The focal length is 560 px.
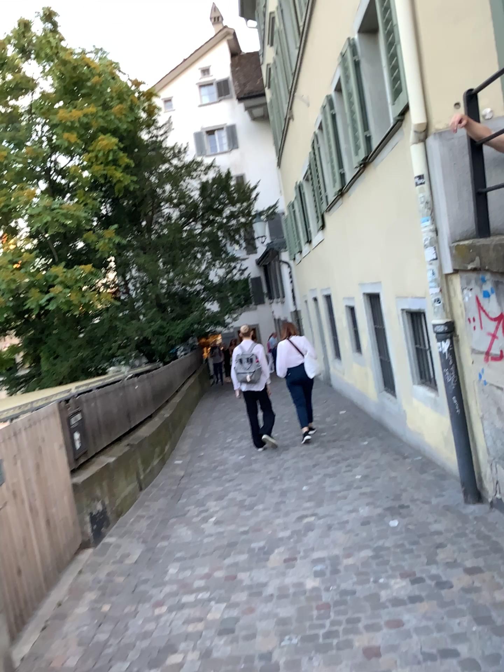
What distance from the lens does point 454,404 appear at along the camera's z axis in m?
4.19

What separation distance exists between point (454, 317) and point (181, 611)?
2.69m

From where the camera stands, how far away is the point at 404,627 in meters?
2.69

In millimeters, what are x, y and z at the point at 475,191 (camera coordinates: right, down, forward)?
(1532, -935, 3814)

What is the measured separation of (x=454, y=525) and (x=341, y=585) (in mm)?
1031

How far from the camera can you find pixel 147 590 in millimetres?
3656

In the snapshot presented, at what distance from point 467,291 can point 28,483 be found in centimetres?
326

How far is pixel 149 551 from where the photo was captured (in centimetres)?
434

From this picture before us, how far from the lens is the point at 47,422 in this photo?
4180mm

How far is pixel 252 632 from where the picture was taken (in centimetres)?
291

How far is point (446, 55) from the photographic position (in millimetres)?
3793

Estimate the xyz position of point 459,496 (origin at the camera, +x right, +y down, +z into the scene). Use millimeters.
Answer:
(1584, 1272, 4242)

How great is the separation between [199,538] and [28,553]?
1350 millimetres

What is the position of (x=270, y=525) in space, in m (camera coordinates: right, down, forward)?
(0.16, 1.56, 4.43)

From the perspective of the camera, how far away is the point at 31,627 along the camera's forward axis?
11.0 feet

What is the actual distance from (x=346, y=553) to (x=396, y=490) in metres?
1.22

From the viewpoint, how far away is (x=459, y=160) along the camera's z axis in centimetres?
383
